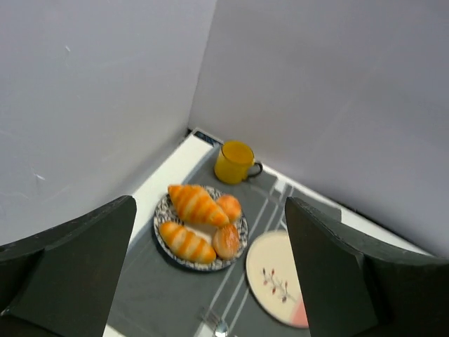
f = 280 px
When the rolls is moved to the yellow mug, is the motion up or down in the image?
up
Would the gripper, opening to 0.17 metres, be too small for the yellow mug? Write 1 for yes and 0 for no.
0
